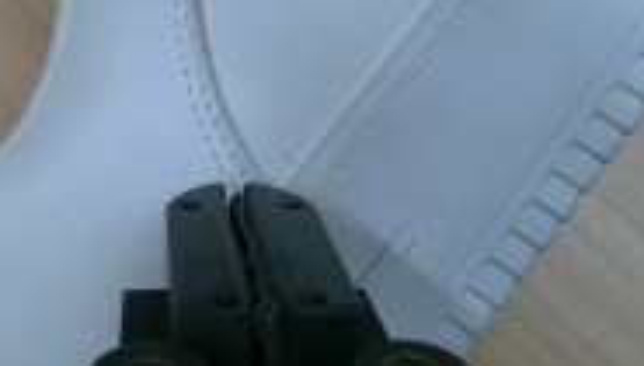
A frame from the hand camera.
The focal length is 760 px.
What's the camera depth reading for the spot at 642,221? Roughly is fine.
21 cm.
What's the camera depth reading for the spot at 116,78? Roughly is fine.
10 cm.
What's the camera depth reading for the spot at 603,217? Roughly is fine.
21 cm.
What's the camera depth reading for the spot at 426,172? Roughly is fine.
10 cm.
What's the camera depth reading for the spot at 346,336? Roughly is fine.
8 cm.
What's the camera depth reading for the spot at 224,277? Roughly is fine.
8 cm.
What's the distance to the spot at 196,343 from the camera position? Roughly is fine.
7 cm.
